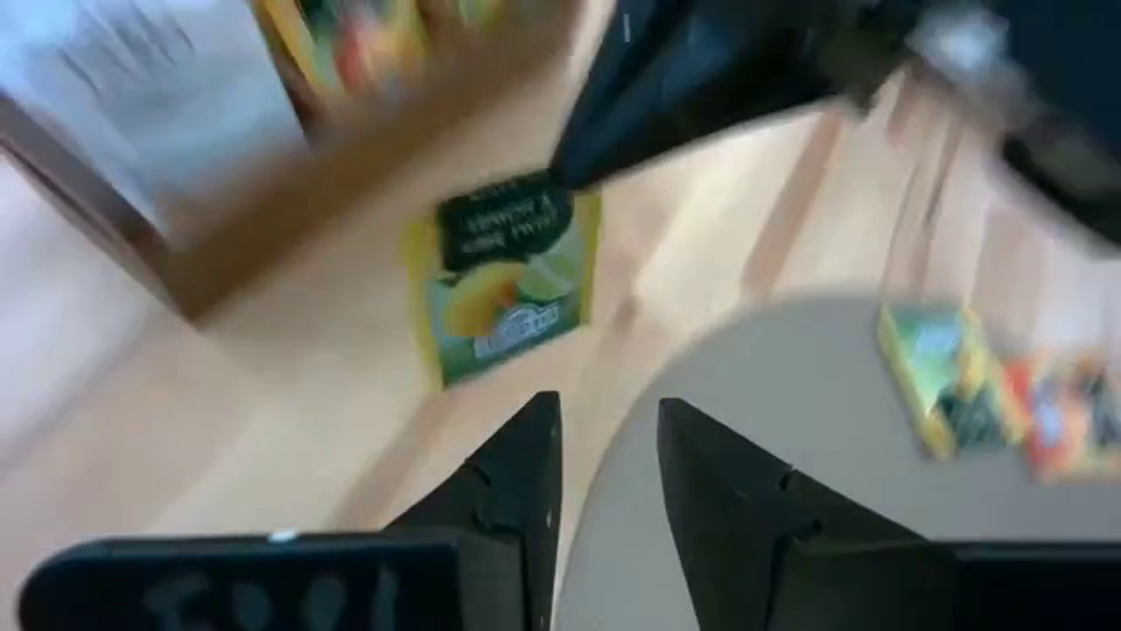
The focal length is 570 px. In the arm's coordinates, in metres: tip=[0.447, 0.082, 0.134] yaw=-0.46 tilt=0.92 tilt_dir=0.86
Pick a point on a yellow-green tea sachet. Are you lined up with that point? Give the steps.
Yellow-green tea sachet: at (505, 283)
Where the gripper would land, going straight down: (496, 530)
Offset right in the picture ≈ -0.016 m
Offset up in the picture ≈ 0.056 m
Picture right, in the arm's axes = (cos(yaw), sin(yaw)) = (cos(-0.46), sin(-0.46)) = (0.896, -0.444)
Picture up, in the arm's axes = (-sin(yaw), cos(yaw)) = (0.444, 0.896)
Move = offset right × picture right + offset up × picture up = -0.016 × (0.896, -0.444) + 0.056 × (0.444, 0.896) = (0.011, 0.057) m
New position = tip + move = (0.447, 0.082) + (0.011, 0.057) = (0.458, 0.139) m
Length of the move = √(0.011² + 0.057²) = 0.058 m
Lined up (within 0.02 m)? 0.058 ≥ 0.02, so no
